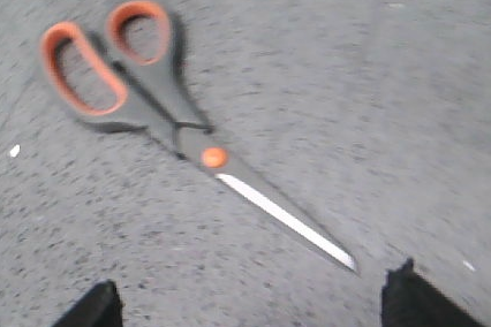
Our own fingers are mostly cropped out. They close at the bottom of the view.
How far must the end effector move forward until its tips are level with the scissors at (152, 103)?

Approximately 17.8 centimetres

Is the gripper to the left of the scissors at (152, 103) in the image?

No

